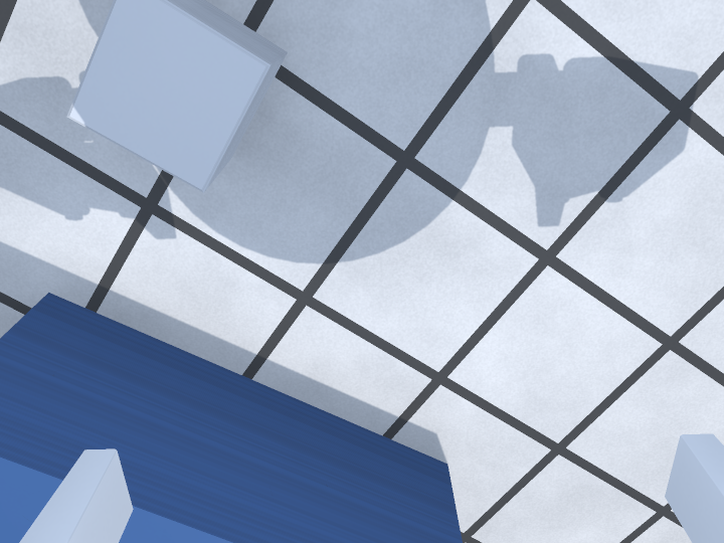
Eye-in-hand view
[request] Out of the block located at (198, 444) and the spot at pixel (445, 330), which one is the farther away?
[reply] spot at pixel (445, 330)
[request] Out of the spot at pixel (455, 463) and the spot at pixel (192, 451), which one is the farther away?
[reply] spot at pixel (455, 463)
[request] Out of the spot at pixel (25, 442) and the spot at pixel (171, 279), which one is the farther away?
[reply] spot at pixel (171, 279)
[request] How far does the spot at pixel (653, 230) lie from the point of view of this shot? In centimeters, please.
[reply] 16.8
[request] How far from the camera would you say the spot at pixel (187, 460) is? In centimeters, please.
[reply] 15.0
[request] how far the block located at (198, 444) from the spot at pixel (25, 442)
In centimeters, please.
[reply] 4.1
